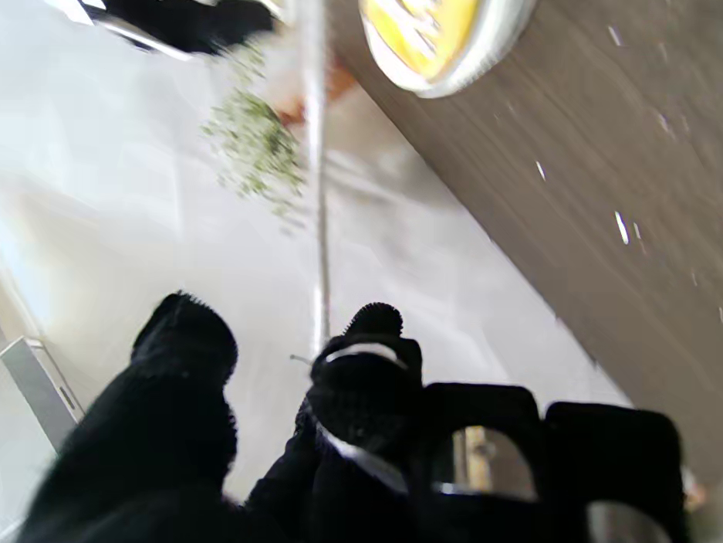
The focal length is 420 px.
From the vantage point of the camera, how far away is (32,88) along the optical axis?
0.576 m

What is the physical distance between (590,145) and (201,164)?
45.9 centimetres

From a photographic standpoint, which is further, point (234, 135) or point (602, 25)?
point (234, 135)

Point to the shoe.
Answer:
(434, 31)

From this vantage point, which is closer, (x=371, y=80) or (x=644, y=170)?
(x=644, y=170)

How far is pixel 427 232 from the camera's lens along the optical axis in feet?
1.568

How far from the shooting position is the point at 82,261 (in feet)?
1.694

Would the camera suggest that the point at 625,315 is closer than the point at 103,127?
Yes

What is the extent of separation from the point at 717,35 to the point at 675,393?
277 mm

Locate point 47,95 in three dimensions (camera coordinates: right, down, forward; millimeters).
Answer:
(-407, -227, 573)

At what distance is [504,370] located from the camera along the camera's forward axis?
0.435 meters

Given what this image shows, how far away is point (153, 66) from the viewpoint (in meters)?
0.573

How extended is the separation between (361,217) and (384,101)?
0.440 feet

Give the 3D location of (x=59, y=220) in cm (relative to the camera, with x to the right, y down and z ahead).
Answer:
(-36.8, -6.1, 53.2)

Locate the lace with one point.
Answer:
[319, 196]

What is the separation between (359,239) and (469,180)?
0.483 feet

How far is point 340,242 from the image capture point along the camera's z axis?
1.625ft

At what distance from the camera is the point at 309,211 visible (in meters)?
0.511

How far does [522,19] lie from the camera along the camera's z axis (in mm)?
205
